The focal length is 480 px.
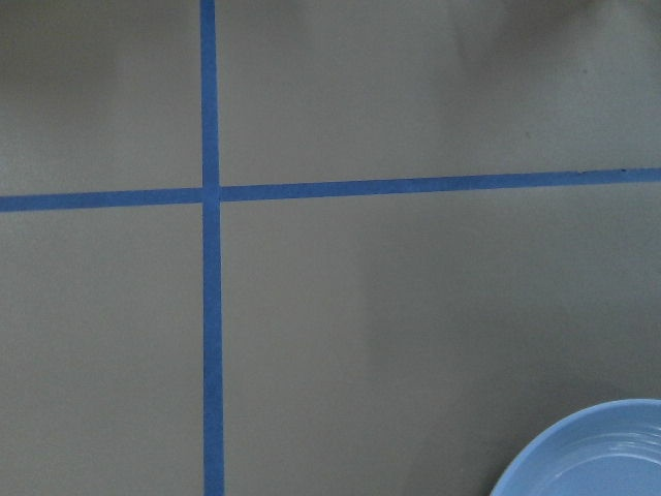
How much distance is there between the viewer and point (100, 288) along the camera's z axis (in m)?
0.26

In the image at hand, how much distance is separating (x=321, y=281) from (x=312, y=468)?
0.323ft

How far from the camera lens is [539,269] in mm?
289

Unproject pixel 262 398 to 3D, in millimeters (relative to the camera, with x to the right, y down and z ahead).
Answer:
(-36, 78, 254)

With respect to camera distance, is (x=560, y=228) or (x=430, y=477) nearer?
(x=430, y=477)

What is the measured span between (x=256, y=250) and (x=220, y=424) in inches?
3.76

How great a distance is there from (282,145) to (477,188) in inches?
4.92

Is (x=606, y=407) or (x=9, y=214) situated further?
(x=9, y=214)

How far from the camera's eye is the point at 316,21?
0.33 meters

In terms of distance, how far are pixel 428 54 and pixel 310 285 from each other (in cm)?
18.1

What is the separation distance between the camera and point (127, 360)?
0.26 m

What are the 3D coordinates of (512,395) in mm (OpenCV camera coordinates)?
(100, 80, 266)

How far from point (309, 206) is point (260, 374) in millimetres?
101

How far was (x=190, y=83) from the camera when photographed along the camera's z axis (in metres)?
0.31

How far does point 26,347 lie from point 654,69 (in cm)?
43.9

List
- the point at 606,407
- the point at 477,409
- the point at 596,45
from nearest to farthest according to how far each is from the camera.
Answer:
the point at 606,407, the point at 477,409, the point at 596,45

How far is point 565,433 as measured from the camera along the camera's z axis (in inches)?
9.42

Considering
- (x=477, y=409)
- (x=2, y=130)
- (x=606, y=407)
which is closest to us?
(x=606, y=407)

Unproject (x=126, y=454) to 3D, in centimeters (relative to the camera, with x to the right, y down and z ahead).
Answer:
(-10.3, 10.2, 24.1)

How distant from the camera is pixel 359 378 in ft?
0.86

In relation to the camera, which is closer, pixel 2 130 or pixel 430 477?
pixel 430 477

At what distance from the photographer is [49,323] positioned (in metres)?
0.26

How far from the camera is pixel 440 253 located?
0.29 meters
